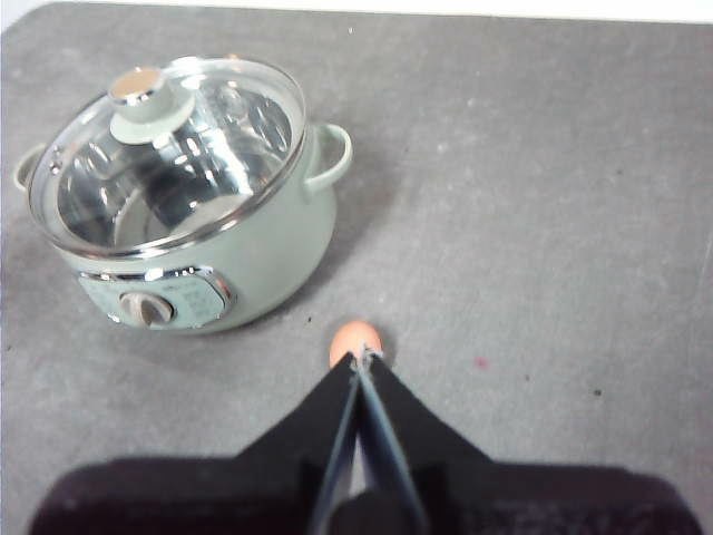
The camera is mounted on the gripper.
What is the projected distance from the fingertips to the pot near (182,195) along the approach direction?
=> approx. 40.2 cm
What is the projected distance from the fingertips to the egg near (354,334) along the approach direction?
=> approx. 24.4 cm
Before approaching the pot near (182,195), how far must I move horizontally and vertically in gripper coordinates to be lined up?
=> 19.0 cm to the left, 4.9 cm down
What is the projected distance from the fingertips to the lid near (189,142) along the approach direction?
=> approx. 39.2 cm
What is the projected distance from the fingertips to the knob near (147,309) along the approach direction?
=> approx. 23.6 cm
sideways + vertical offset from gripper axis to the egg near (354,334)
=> 0.8 cm to the left, 12.7 cm down
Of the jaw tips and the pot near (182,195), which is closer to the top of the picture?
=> the pot near (182,195)
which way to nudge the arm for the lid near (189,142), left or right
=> left
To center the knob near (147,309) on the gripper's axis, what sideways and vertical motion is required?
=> 16.7 cm to the left, 10.0 cm down
